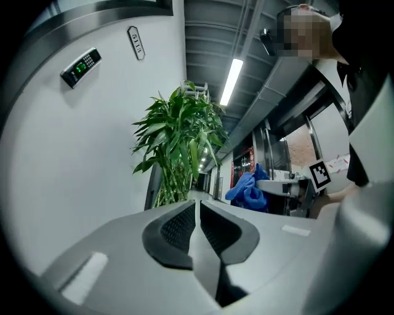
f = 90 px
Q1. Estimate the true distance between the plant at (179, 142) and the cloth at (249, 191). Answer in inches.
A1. about 14.3 in

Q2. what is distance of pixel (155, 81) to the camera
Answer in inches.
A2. about 27.8 in

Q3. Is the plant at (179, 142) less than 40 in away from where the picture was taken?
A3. yes

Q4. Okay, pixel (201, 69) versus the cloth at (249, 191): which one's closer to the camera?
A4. the cloth at (249, 191)

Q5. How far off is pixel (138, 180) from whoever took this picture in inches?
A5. about 28.8 in

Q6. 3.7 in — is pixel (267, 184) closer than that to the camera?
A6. no

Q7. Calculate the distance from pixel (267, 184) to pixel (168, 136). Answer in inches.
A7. about 16.6 in

